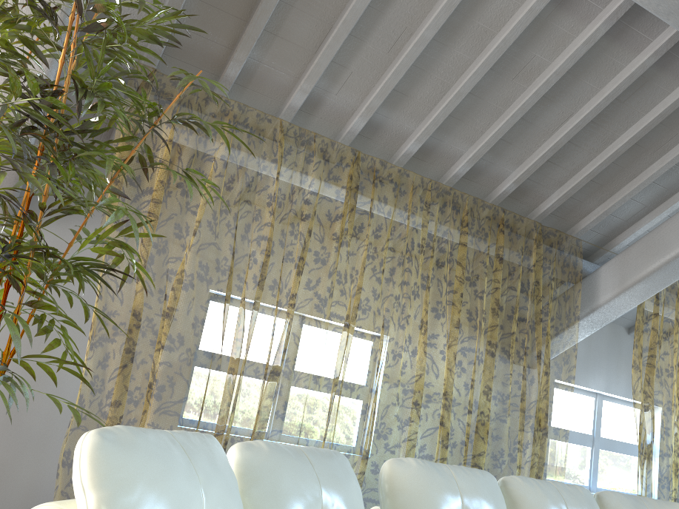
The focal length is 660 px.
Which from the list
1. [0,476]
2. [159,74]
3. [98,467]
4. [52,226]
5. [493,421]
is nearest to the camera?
[98,467]

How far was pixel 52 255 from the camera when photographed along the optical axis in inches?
85.3

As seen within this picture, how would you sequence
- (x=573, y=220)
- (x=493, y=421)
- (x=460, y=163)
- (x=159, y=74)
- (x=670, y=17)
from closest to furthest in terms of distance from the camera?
(x=670, y=17), (x=460, y=163), (x=573, y=220), (x=493, y=421), (x=159, y=74)

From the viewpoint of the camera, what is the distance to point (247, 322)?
365 inches

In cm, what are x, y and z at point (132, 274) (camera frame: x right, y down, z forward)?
(-295, 28, 944)

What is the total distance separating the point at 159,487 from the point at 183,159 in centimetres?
904

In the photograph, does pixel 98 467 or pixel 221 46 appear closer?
pixel 98 467

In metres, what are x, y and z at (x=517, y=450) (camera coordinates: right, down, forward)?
(2.54, 2.81, 9.37)

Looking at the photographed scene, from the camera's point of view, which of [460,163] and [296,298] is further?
[296,298]

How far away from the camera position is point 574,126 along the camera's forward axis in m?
4.26

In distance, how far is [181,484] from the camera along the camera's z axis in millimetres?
1239

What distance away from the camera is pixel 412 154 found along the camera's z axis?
172 inches

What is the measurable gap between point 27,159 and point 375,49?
2.26m

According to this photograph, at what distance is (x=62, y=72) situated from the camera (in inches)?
142

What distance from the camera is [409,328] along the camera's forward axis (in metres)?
9.02

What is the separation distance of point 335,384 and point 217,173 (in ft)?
15.9

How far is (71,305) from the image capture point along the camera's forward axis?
2.35 m

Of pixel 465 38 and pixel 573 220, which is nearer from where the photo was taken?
pixel 465 38

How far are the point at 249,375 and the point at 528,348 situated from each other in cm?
395

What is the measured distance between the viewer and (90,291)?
4.17 meters

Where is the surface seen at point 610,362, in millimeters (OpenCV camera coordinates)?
(2621, 1042, 6313)

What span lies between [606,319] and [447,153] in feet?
6.54

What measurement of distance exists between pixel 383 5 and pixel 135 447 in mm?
2989
